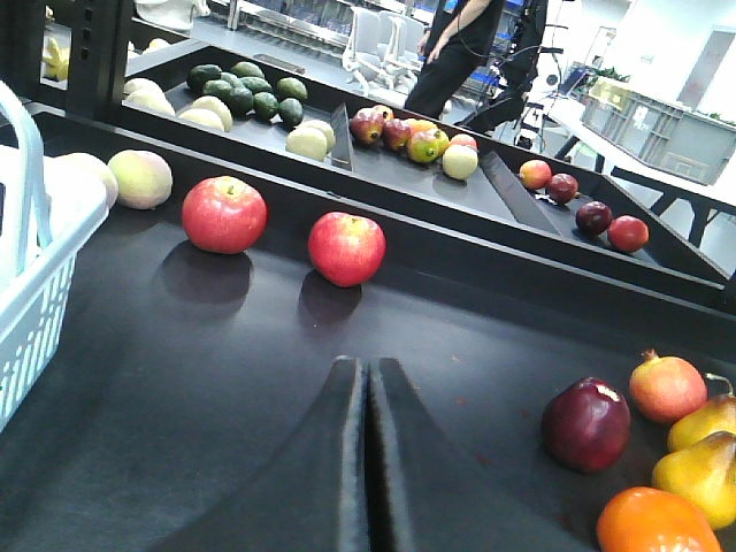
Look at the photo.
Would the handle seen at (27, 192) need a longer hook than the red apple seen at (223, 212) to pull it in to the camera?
no
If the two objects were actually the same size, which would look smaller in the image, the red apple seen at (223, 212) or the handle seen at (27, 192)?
the red apple
